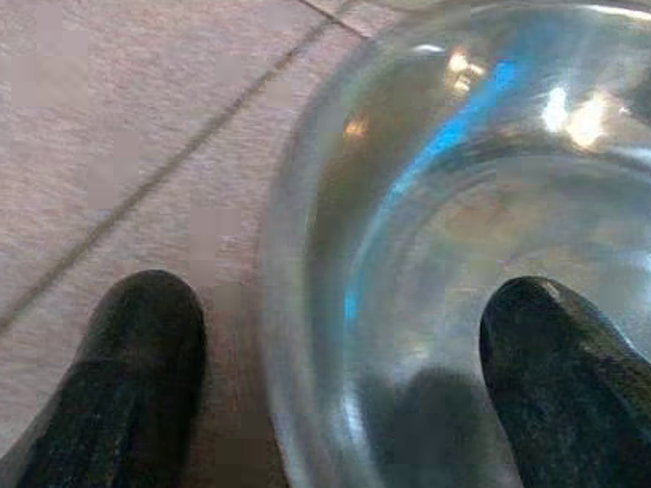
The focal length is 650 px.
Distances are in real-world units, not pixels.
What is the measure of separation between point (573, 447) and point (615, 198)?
3.87 inches

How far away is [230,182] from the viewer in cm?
12.9

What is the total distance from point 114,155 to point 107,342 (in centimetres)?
5.8

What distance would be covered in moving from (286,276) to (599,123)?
0.10 m

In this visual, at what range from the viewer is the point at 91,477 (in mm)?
58

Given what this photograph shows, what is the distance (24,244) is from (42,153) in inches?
0.82

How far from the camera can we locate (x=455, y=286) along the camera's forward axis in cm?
12.7

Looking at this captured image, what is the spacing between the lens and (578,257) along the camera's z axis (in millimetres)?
145

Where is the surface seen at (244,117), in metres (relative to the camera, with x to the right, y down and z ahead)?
(-0.018, -0.027, 0.141)

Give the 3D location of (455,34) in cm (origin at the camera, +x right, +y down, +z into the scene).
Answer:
(2.7, -4.3, 13.6)

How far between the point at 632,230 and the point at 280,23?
0.323 ft

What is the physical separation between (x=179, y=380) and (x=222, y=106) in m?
0.07

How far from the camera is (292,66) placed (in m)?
0.15

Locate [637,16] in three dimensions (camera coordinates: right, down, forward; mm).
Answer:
(71, -52, 152)

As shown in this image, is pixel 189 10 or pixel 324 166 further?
pixel 189 10

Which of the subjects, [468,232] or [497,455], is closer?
[497,455]

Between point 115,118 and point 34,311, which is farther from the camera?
point 115,118

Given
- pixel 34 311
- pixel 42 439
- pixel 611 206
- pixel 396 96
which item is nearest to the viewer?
pixel 42 439

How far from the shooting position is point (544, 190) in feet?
0.50

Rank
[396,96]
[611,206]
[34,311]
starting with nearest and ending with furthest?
[34,311] → [396,96] → [611,206]

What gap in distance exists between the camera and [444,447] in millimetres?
104

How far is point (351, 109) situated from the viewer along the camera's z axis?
0.12 m

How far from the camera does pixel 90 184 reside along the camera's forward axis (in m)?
0.12
